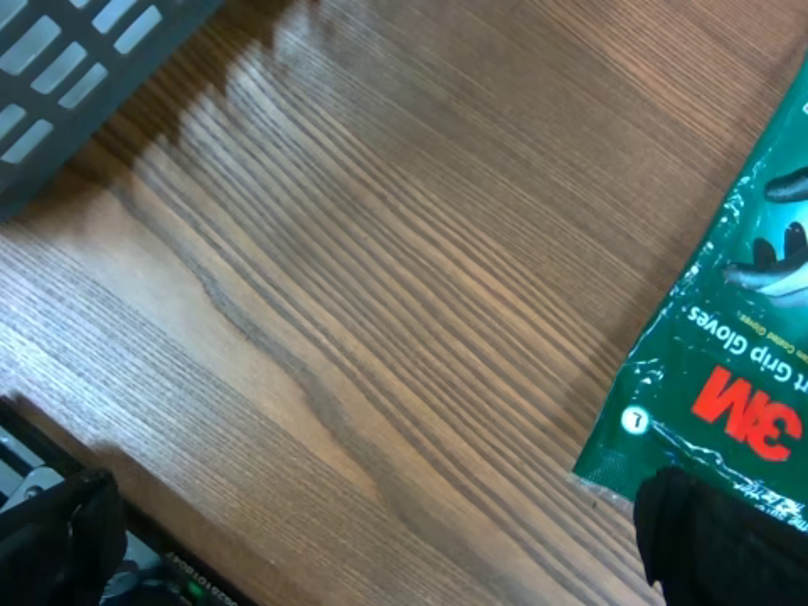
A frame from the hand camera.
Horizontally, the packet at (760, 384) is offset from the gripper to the right.
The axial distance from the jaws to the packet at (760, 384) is 16.7 cm.
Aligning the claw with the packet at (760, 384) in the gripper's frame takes 19.6 cm right and 9.1 cm down.
